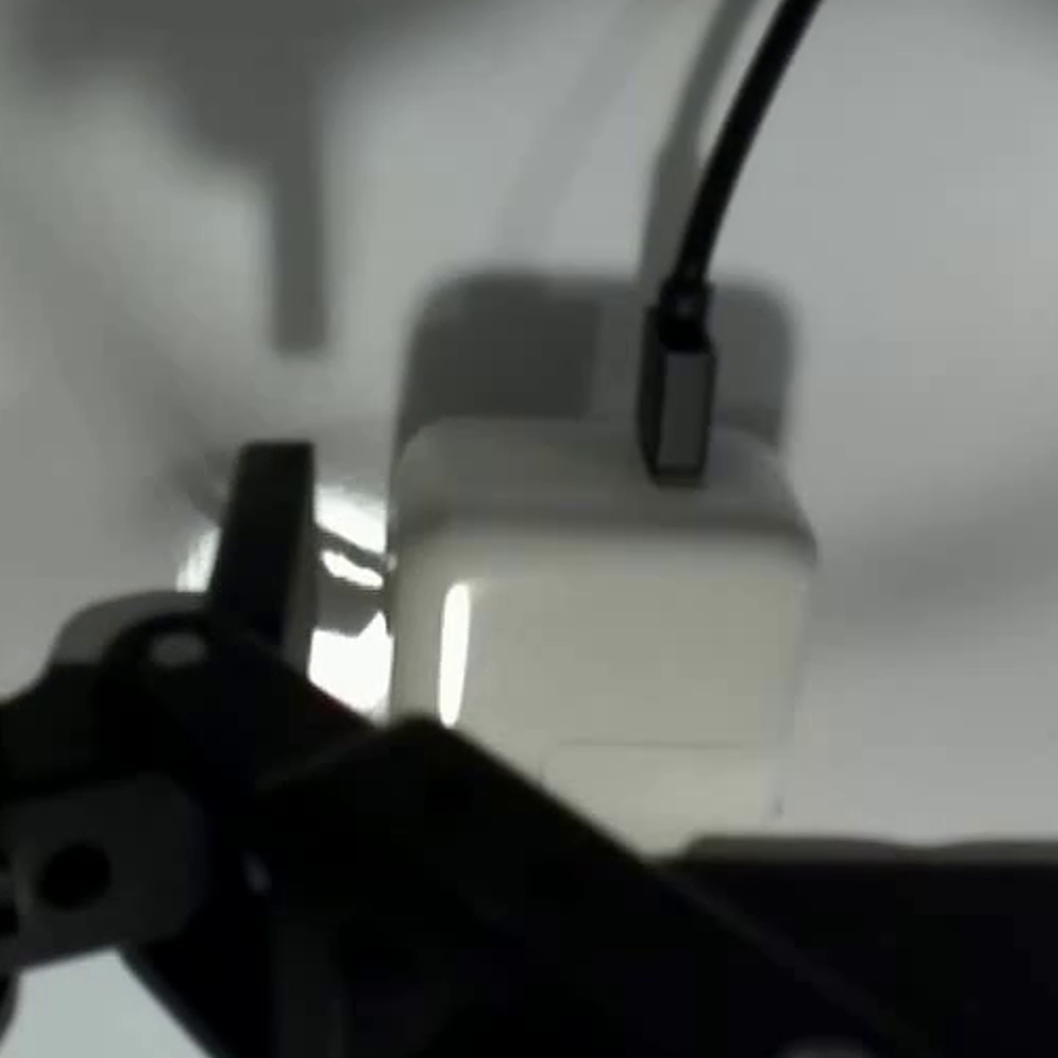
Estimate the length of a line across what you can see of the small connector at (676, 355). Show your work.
Physical span ≈ 2.1 cm
Opposite edges: (676, 285), (676, 483)
Span in the image = 483 − 285 = 198 px
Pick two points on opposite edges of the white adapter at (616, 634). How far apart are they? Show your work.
Physical span ≈ 4.3 cm
Opposite edges: (391, 625), (802, 642)
Span in the image = √((802 − 391)² + (642 − 625)²) = 411 px
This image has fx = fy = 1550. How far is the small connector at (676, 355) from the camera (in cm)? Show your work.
Distance from the camera = focal length × physical span ÷ span in the image = 1550 × 2.1 ÷ 198 = 16.4 cm
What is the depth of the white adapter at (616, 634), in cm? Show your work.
Distance from the camera = focal length × physical span ÷ span in the image = 1550 × 4.3 ÷ 411 = 16.2 cm
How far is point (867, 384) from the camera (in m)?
0.187
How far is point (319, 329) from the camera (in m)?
0.182
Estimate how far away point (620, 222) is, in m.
0.178
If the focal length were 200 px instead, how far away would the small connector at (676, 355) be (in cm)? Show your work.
Distance from the camera = focal length × physical span ÷ span in the image = 200 × 2.1 ÷ 198 = 2.1 cm
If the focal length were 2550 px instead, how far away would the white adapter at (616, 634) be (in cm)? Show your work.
Distance from the camera = focal length × physical span ÷ span in the image = 2550 × 4.3 ÷ 411 = 26.7 cm
